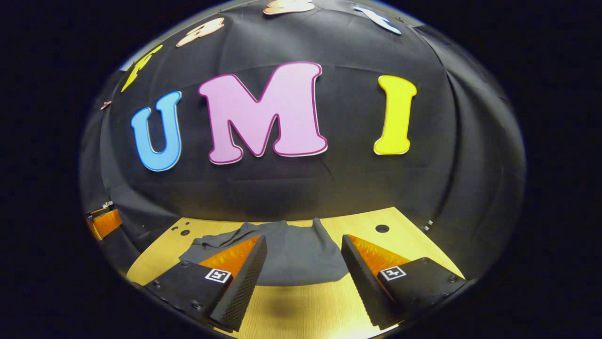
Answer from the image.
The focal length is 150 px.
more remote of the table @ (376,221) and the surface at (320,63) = table @ (376,221)
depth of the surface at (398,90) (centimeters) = 34.9
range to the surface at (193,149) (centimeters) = 39.0
